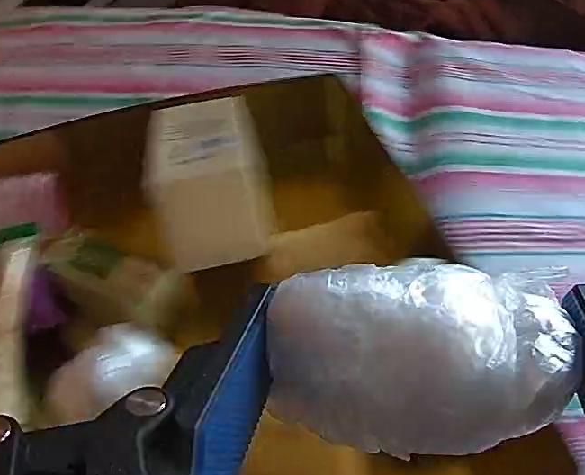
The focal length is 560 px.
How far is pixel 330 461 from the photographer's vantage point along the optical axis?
18.3 centimetres

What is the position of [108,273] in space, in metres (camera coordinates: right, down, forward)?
(-0.095, 0.021, 0.274)

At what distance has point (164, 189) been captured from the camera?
252 mm

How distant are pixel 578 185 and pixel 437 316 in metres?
0.30

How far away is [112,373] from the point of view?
0.734ft

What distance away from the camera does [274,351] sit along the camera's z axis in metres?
0.11

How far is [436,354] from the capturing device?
0.10 m

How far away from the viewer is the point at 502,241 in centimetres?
31.5

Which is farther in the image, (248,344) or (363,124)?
(363,124)

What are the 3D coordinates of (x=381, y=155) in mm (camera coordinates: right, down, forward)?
(49, -45, 301)

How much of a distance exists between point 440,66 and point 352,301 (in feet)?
1.25

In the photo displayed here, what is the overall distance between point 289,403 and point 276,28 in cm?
43.1

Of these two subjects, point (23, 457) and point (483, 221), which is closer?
point (23, 457)

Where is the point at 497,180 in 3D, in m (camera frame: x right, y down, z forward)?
(0.136, -0.037, 0.349)

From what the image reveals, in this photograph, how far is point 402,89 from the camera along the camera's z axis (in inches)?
16.83

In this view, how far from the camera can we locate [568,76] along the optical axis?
43.2 cm

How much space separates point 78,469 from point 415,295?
70 millimetres

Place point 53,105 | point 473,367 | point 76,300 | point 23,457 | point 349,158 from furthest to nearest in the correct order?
point 53,105, point 349,158, point 76,300, point 473,367, point 23,457

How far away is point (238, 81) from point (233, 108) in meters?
0.13

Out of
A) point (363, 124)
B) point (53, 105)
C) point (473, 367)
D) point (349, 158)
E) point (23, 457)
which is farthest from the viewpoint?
point (53, 105)

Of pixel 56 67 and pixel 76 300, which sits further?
pixel 56 67

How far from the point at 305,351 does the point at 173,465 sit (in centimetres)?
3.7

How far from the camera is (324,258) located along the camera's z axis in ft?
0.88
